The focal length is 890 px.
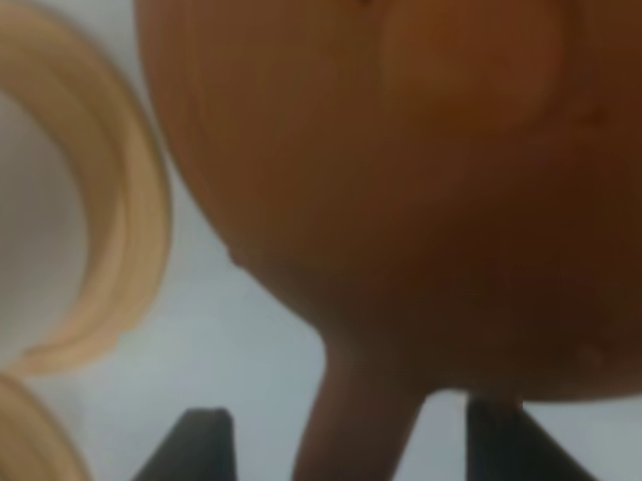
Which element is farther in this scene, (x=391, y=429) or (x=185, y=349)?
(x=185, y=349)

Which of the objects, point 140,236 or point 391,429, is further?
point 140,236

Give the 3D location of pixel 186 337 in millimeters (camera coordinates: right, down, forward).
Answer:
(-25, 18, 166)

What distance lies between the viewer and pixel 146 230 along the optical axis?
15.6cm

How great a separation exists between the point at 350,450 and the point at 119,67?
0.266ft

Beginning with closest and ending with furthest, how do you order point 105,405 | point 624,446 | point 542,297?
point 542,297 → point 624,446 → point 105,405

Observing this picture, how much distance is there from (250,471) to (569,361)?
9.8 centimetres

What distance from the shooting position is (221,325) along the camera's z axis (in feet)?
0.533

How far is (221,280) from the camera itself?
160 mm

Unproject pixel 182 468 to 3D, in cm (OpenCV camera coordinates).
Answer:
(-1.5, 2.5, 9.8)

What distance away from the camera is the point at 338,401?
98mm

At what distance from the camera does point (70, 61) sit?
14.9cm

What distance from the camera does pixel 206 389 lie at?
0.550ft

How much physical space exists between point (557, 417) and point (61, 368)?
9.3 centimetres

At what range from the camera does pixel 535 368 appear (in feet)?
0.285

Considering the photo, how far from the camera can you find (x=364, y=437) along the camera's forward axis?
0.322ft

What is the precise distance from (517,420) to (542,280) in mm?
32
